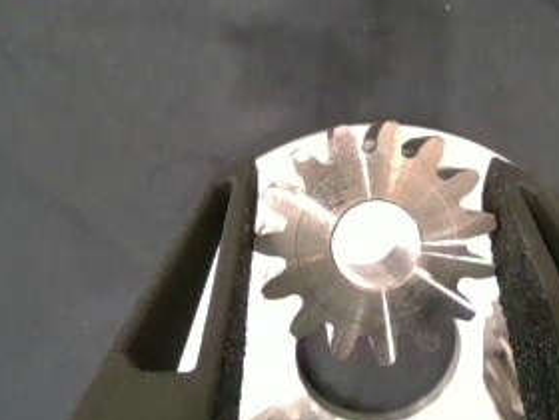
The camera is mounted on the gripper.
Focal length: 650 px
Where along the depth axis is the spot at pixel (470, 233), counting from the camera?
11.3 centimetres
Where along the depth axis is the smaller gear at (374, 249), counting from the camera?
11.5 centimetres
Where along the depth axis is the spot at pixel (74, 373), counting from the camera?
20.9 centimetres
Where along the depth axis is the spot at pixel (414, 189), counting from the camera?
11.2 centimetres
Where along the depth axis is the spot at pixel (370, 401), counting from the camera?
20.8 centimetres
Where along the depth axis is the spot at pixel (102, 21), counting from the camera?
18.3 centimetres
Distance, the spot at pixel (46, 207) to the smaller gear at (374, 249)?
11.8 centimetres
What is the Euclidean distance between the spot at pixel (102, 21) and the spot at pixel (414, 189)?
11.3 centimetres
